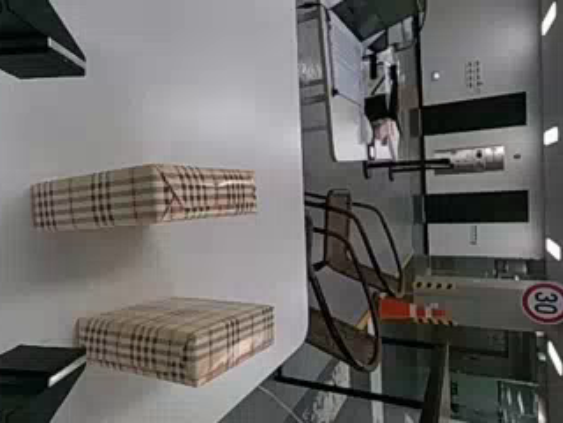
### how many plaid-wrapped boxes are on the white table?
there are two of them.

### So how far away from us is the plaid box at (145, 200) in this picture? Answer in a sentence.
From the viewpoint of this photo, the plaid box at (145, 200) is 0.19 meters away.

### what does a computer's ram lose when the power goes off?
the data stored in it

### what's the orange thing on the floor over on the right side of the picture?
a traffic cone

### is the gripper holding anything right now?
no, its fingers are open and not holding anything.

